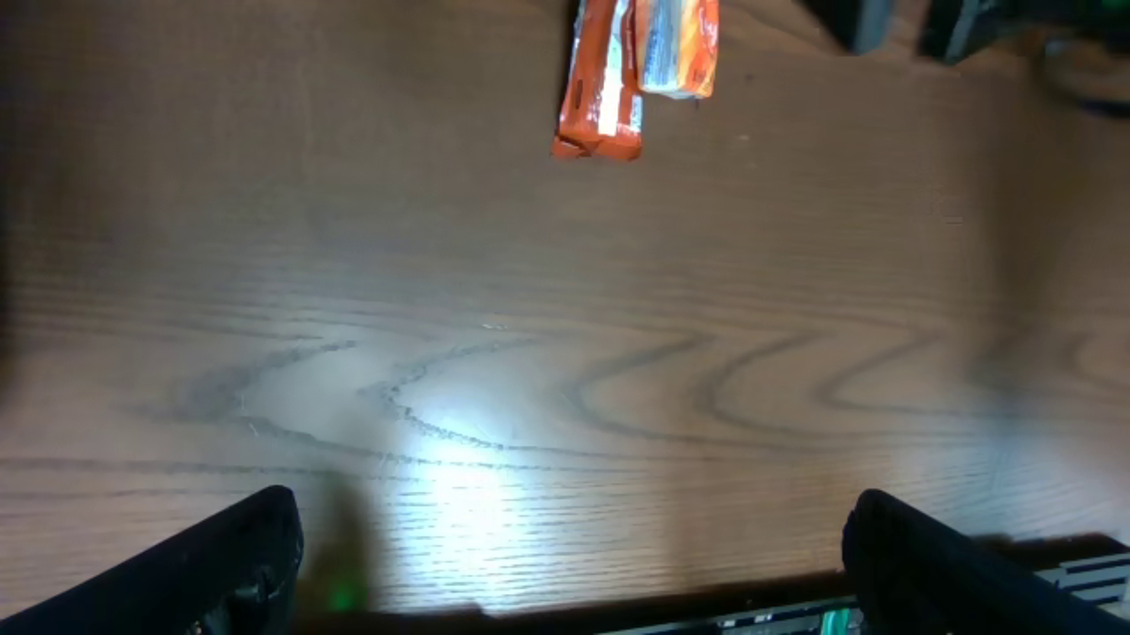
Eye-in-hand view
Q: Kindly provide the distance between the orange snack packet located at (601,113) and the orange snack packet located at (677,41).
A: Approx. 5.2 cm
